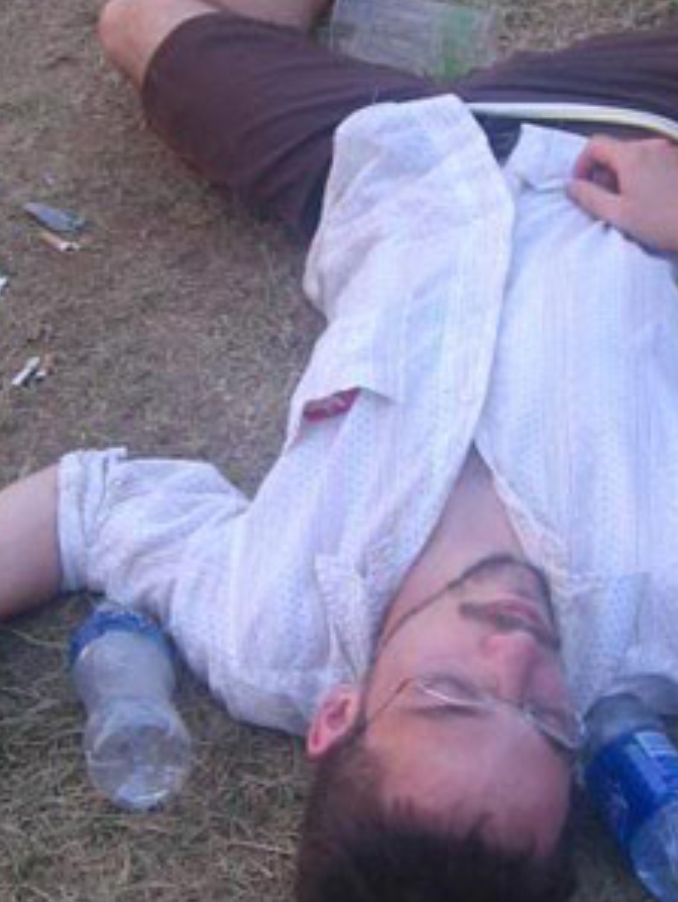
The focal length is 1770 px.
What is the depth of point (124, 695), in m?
2.473
